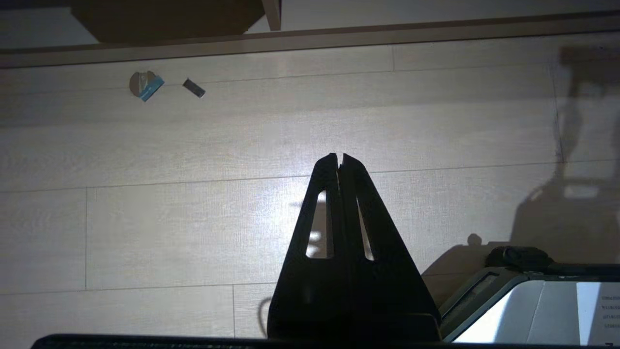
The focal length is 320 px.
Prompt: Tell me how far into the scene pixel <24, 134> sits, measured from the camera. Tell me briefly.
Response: Looking through the camera, pixel <24, 134> is about 63.5 centimetres away.

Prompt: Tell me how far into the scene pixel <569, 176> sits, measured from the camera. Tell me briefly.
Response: Looking through the camera, pixel <569, 176> is about 59.6 centimetres away.

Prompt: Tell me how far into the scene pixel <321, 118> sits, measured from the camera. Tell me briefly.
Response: Looking through the camera, pixel <321, 118> is about 61.7 centimetres away.

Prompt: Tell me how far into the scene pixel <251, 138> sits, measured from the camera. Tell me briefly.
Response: Looking through the camera, pixel <251, 138> is about 61.7 centimetres away.

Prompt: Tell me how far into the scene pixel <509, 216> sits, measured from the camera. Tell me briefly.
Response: Looking through the camera, pixel <509, 216> is about 59.4 centimetres away.

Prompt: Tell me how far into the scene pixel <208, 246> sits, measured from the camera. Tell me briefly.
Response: Looking through the camera, pixel <208, 246> is about 60.2 centimetres away.

